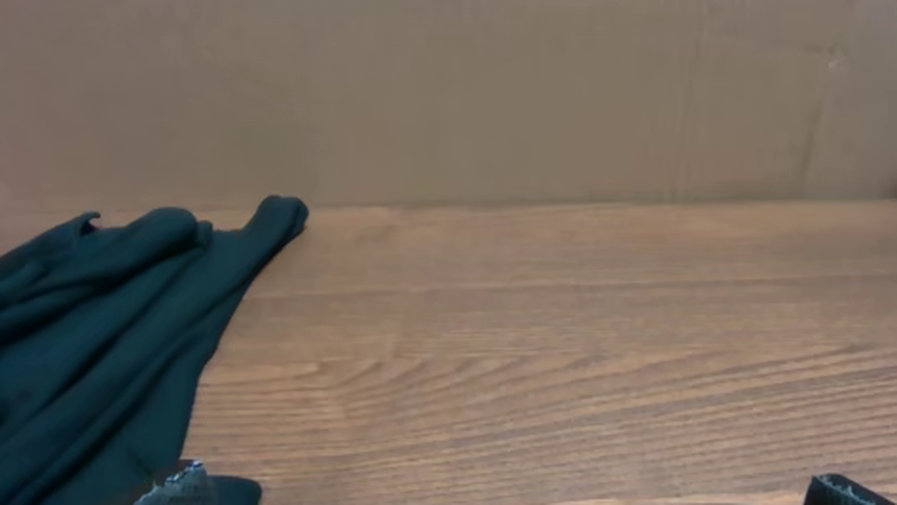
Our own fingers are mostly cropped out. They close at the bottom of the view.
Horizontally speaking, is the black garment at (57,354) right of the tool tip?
No.
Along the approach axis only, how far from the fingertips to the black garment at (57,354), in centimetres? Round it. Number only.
25
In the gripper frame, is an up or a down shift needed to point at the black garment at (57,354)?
down
